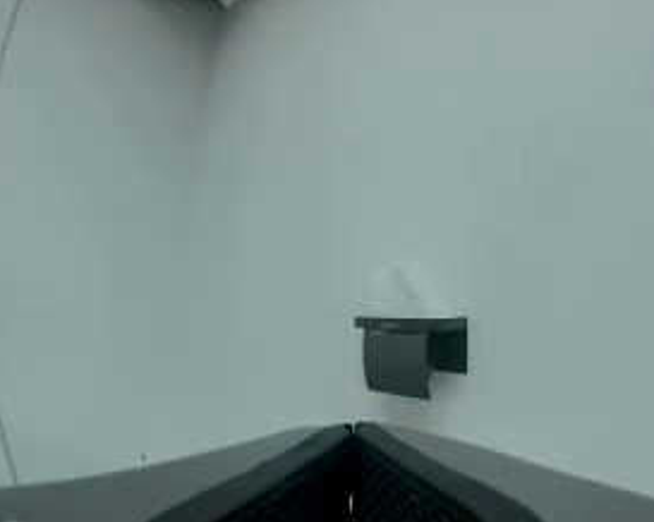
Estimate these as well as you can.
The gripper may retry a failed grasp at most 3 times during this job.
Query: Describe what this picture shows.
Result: A gripper with dark, textured fingers points toward a plain pale wall, where a dark toilet paper holder is mounted with something white and crumpled-looking on its shelf.
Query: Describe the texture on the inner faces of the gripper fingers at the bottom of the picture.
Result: The dark inner faces have a repeating, mesh-like textured pattern.
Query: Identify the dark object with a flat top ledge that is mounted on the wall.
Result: It looks like a toilet paper holder with a shelf on top and a dark cover over the front.
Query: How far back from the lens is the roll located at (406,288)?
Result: 0.82 meters
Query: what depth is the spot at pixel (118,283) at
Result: 1.47 meters
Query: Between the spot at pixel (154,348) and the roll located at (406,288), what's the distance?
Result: 1.23 meters
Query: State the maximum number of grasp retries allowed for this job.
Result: At most 3 grasp retries are allowed.
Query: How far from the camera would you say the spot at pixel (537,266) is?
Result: 0.62 meters
